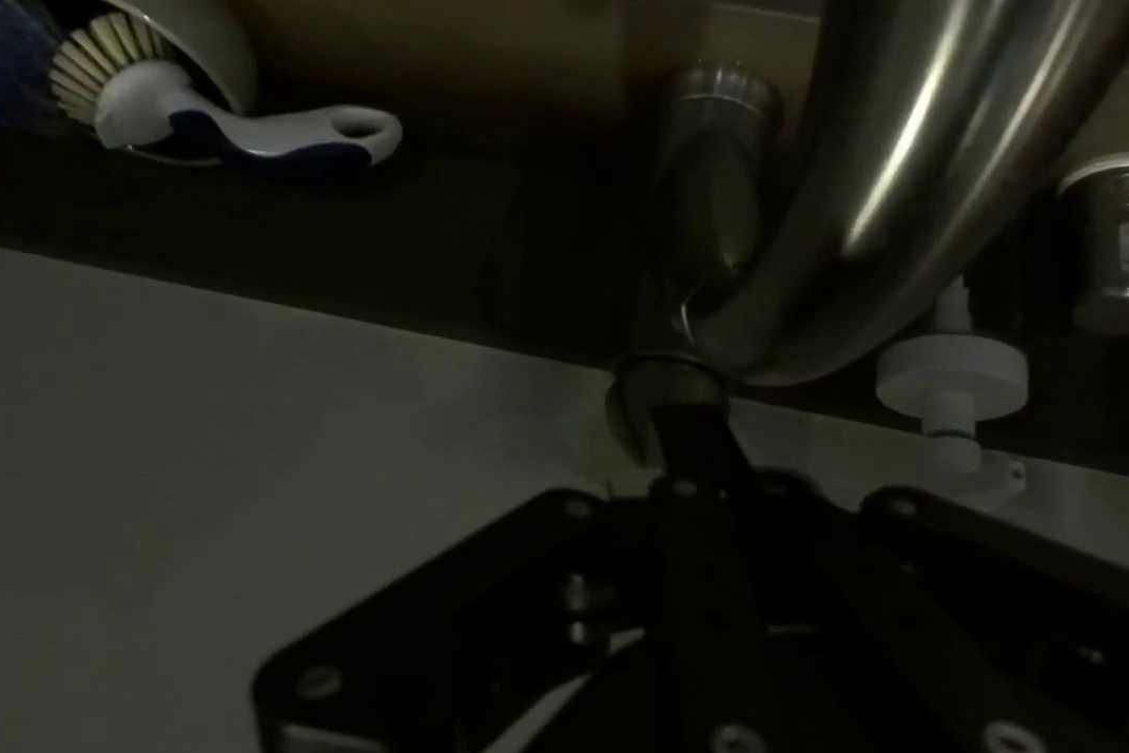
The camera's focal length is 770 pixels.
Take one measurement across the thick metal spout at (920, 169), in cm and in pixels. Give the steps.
True size ≈ 3.9 cm
Edges: (812, 95), (1001, 225)
Size in pixels = √((1001 − 812)² + (225 − 95)²) = 229 px
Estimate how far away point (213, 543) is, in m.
0.401
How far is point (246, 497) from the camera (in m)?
0.408
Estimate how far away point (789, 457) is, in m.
0.412
